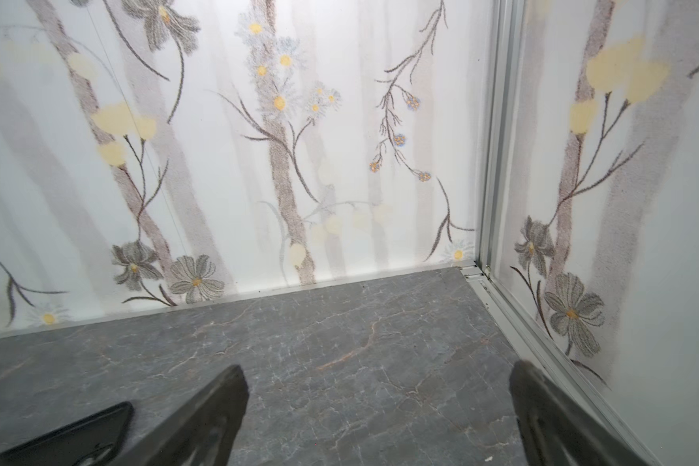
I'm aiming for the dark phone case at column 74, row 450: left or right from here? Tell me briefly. Should be left.
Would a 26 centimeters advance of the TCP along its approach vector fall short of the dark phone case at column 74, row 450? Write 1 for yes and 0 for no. 0
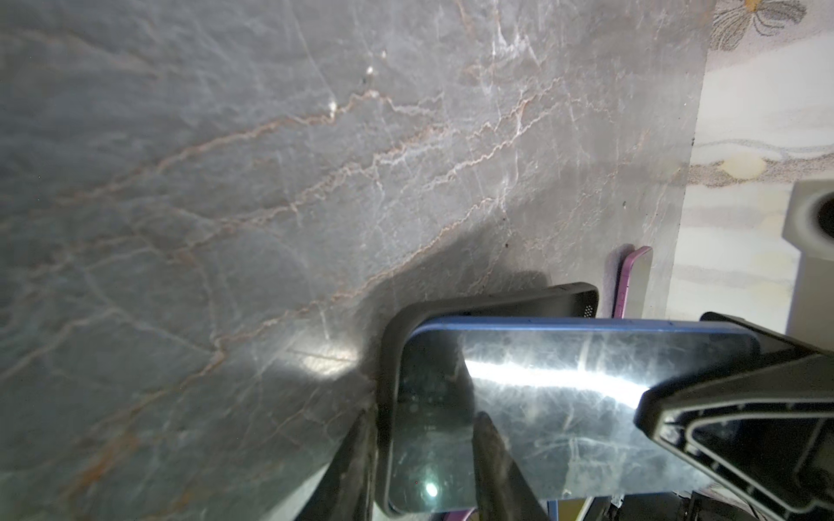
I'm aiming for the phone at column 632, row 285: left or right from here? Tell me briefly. Should be right.
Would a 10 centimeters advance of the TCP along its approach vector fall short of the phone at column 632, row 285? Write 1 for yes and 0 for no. 1
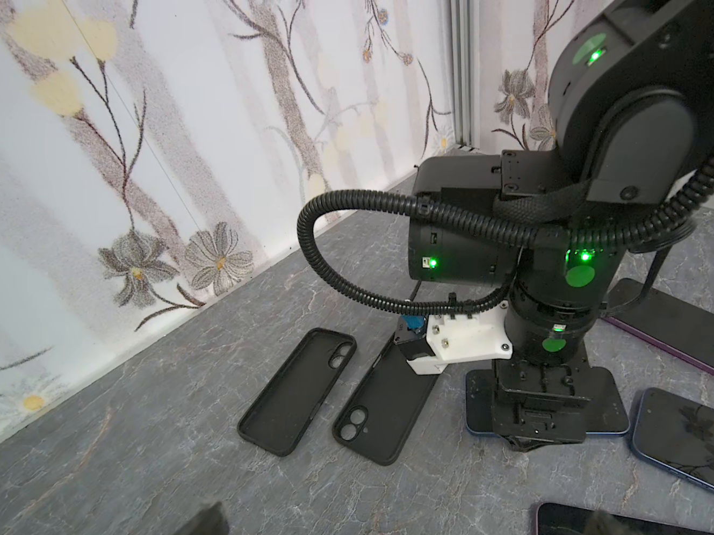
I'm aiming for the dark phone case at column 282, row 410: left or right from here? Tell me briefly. Should be left.
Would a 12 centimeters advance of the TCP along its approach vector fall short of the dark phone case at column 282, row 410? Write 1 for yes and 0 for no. 1
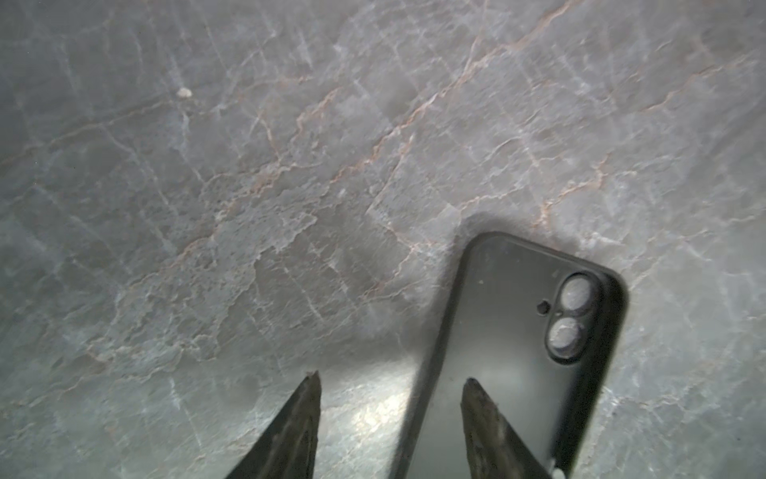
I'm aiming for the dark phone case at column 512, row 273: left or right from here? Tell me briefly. Should be right.
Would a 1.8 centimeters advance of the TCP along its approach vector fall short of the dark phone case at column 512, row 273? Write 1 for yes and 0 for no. 1
